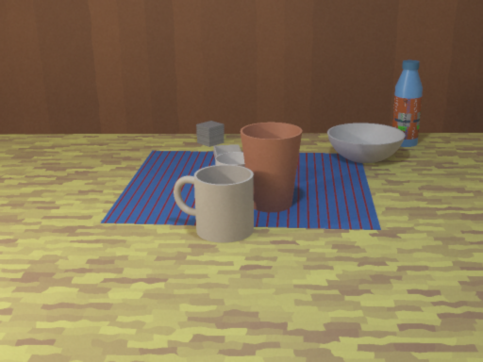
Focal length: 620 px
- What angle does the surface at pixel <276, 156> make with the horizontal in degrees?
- 83°
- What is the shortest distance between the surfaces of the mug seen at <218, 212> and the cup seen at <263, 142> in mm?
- 30 mm
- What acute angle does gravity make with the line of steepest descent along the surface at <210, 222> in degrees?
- 0°
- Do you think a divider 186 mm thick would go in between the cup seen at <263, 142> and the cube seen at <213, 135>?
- Yes
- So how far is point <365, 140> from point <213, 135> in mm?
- 287 mm
